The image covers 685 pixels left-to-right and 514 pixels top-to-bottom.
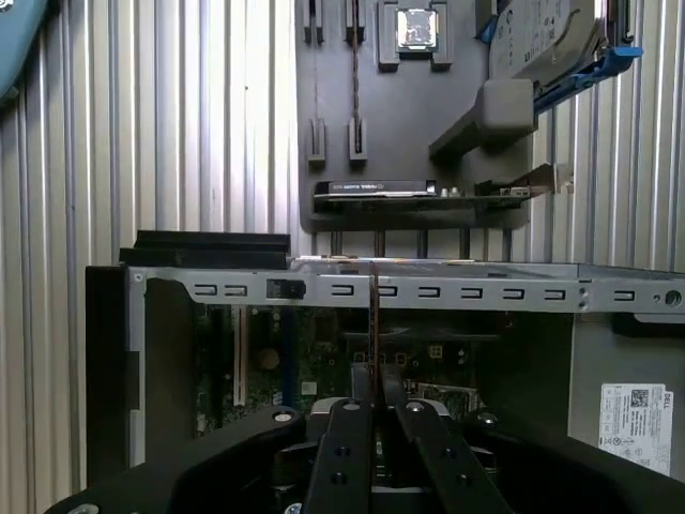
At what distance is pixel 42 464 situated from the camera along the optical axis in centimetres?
38.2

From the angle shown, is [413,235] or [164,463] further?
[413,235]

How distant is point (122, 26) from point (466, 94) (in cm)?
30.5

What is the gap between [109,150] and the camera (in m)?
0.368

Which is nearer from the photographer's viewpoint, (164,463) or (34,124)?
(164,463)

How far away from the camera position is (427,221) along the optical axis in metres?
0.376

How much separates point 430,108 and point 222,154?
18.8cm

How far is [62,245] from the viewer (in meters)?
0.371

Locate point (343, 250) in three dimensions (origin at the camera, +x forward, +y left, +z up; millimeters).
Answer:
(381, 0, 11)

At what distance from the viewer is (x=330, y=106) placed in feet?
1.201

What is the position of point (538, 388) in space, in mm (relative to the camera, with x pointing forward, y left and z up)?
(272, -126, -82)

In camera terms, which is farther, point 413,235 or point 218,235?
point 413,235

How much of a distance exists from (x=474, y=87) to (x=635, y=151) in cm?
16.5

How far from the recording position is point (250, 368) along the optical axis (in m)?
0.372

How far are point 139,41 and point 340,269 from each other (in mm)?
284

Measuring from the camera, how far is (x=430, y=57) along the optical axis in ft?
1.192

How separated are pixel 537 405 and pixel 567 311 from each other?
0.088 m

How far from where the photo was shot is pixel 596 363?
9.30 inches

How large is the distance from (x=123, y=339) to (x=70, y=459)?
260 mm

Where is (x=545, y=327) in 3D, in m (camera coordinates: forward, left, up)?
(0.264, -0.127, -0.041)

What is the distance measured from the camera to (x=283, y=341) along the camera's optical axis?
37.2cm

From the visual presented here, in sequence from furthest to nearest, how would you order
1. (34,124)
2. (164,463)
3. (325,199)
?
(34,124)
(325,199)
(164,463)

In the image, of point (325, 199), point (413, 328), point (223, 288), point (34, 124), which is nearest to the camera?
point (223, 288)
